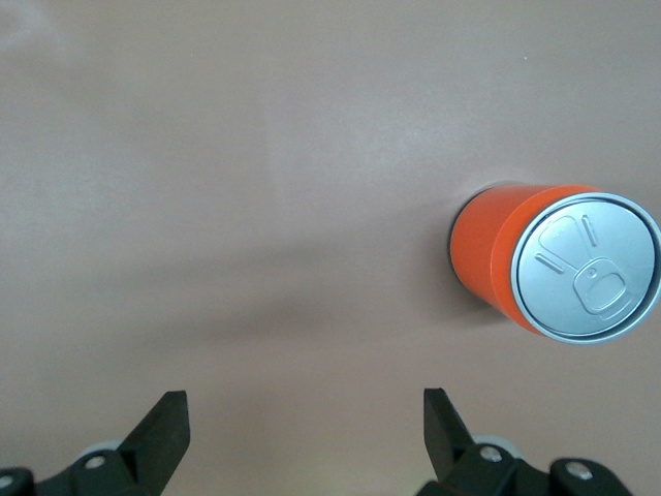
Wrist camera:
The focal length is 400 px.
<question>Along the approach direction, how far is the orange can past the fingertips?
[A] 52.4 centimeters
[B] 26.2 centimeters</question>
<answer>B</answer>
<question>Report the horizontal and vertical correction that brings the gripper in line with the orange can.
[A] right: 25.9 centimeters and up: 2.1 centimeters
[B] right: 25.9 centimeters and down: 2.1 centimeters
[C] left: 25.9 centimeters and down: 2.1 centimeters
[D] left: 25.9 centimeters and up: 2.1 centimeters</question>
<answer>A</answer>
